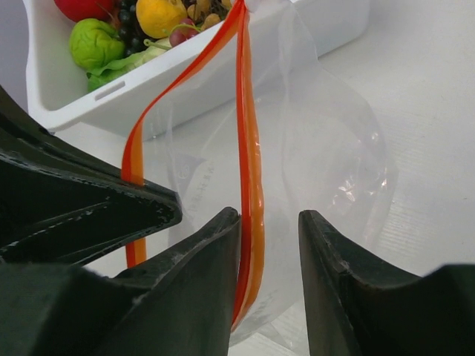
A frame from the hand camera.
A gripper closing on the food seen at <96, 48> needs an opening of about 6.4 cm.
